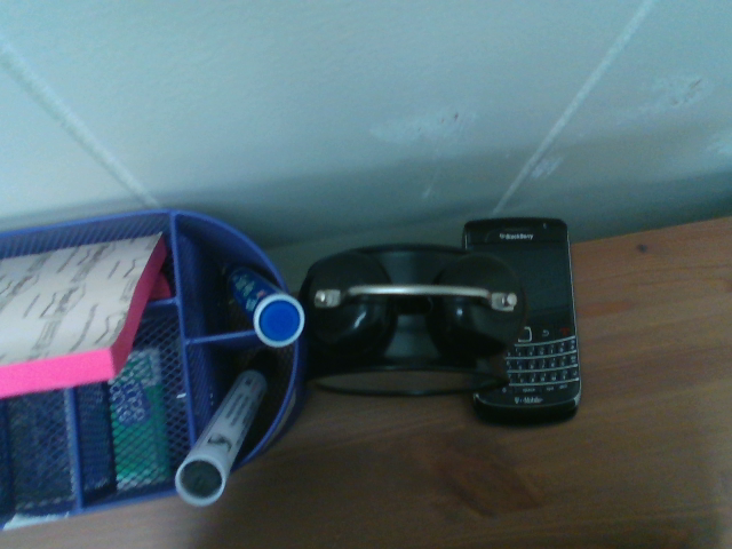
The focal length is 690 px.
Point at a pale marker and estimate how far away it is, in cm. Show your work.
Pixel: (224, 442)
Edges: (205, 428), (242, 446)
Span in pixels = √((242 − 205)² + (446 − 428)²) = 41 px
Actual span ≈ 1.5 cm
Depth = focal length × actual span / span in pixels = 690 × 1.5 / 41 = 25.2 cm
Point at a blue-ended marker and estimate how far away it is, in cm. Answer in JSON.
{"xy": [279, 320], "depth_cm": 24.4}
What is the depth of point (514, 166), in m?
0.34
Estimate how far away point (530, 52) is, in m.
0.23
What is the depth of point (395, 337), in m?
0.28
